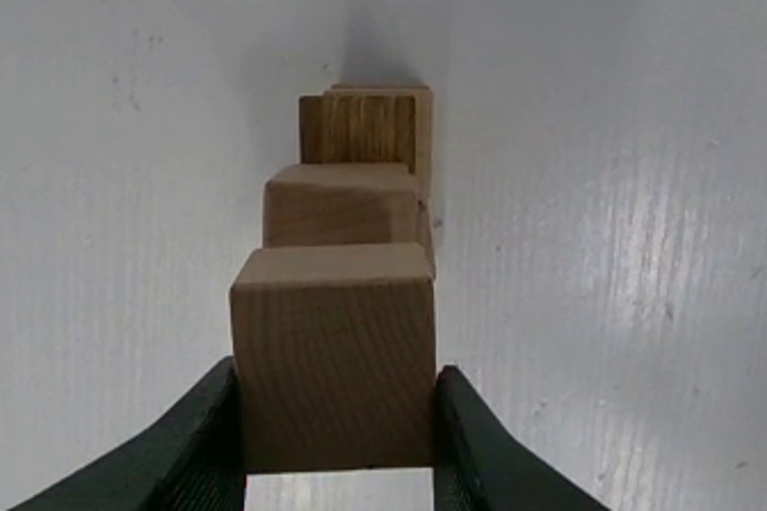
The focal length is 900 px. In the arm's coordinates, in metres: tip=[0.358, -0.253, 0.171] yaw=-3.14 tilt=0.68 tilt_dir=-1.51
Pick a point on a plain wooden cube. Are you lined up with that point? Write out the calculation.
Plain wooden cube: at (332, 325)
Where the gripper would land, going straight down: (342, 381)
Gap right in the image ~ 0.000 m
Gap up in the image ~ 0.014 m
Image right, in the arm's axes = (cos(yaw), sin(yaw)) = (cos(-3.14), sin(-3.14)) = (-1.000, -0.002)
Image up, in the arm's axes = (-sin(yaw), cos(yaw)) = (0.002, -1.000)
Move = gap right * image right + gap up * image up = 0.000 * (-1.000, -0.002) + 0.014 * (0.002, -1.000) = (0.000, -0.014) m
Goal = tip + move = (0.358, -0.253) + (0.000, -0.014) = (0.358, -0.267) m
Distance to move = sqrt(0.000**2 + (-0.014)**2) = 0.014 m
Lined up (within 0.02 m)? 0.014 < 0.02, so yes
